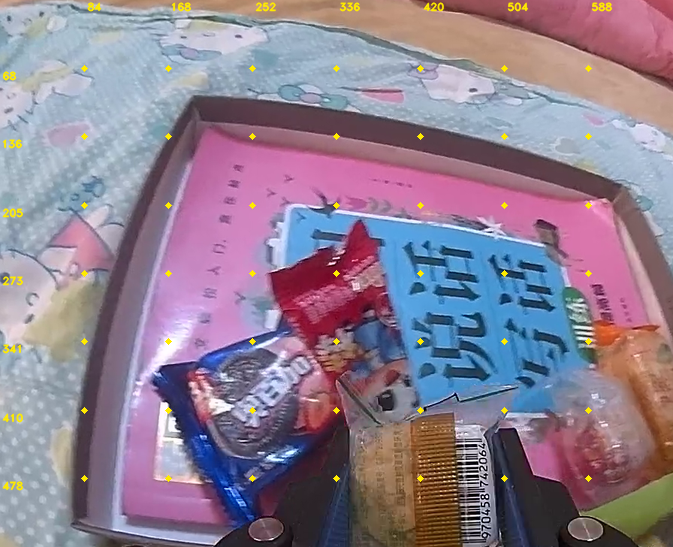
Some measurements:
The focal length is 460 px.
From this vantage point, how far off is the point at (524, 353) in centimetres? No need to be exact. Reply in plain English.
In camera coordinates, the point at (524, 353) has a depth of 22cm.
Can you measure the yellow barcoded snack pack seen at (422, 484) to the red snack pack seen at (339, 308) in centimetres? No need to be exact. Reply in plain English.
As the crow flies, the yellow barcoded snack pack seen at (422, 484) to the red snack pack seen at (339, 308) is 5cm.
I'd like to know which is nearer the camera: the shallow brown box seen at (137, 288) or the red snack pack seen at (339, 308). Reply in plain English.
The nearer to the camera, of the shallow brown box seen at (137, 288) and the red snack pack seen at (339, 308), is the red snack pack.
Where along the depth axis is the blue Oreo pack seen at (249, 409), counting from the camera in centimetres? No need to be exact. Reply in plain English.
The blue Oreo pack seen at (249, 409) has a depth from the camera of 15cm.
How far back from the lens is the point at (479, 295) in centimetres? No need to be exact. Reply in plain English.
The depth of the point at (479, 295) is 23cm.
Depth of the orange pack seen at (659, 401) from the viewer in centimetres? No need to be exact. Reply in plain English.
From the look of it, the orange pack seen at (659, 401) is 18cm from the camera.
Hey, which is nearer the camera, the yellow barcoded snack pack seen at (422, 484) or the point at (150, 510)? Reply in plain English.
Of the yellow barcoded snack pack seen at (422, 484) and the point at (150, 510), nearest the camera position is the yellow barcoded snack pack seen at (422, 484).
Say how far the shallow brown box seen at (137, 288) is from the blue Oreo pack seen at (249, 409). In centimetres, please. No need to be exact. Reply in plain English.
The actual distance between the shallow brown box seen at (137, 288) and the blue Oreo pack seen at (249, 409) is close to 8cm.
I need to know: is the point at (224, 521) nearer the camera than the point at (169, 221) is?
yep
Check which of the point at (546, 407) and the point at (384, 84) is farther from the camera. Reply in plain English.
Between the point at (546, 407) and the point at (384, 84), the one lying at greater depth is the point at (384, 84).
